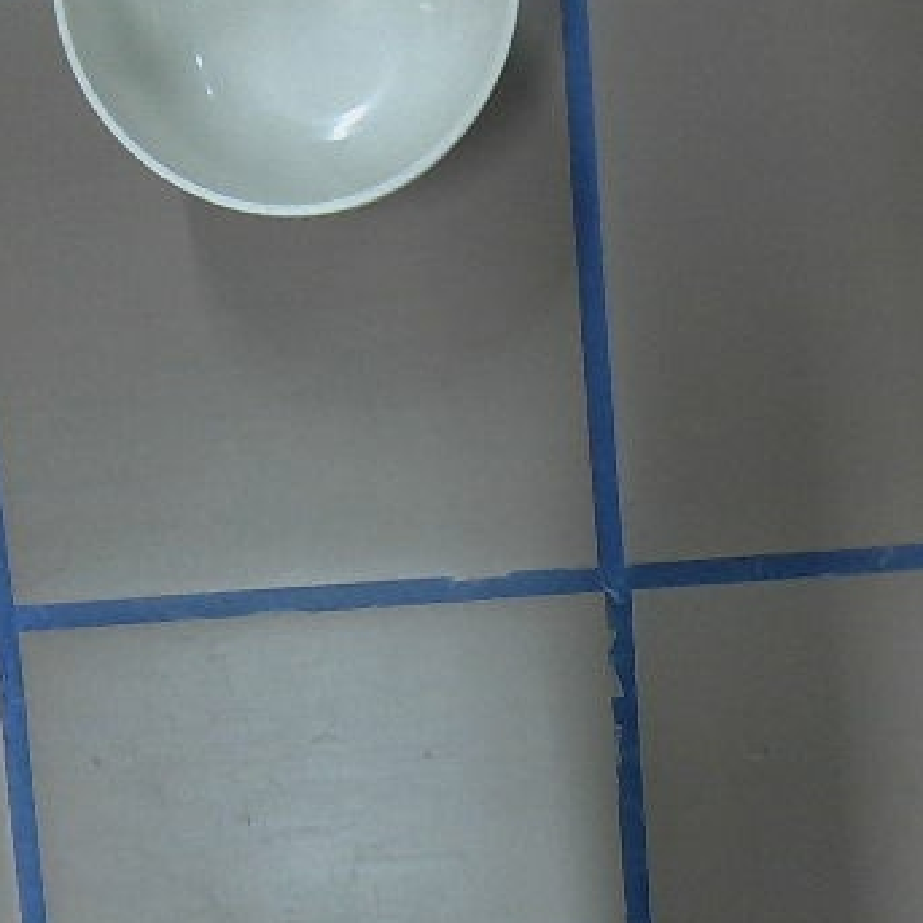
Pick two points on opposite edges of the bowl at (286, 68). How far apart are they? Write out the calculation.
True size ≈ 13.8 cm
Edges: (74, 68), (499, 68)
Apparent size = 499 - 74 = 425 px
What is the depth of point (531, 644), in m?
0.485
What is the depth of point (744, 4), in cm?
46.1
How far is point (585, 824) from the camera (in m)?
0.492
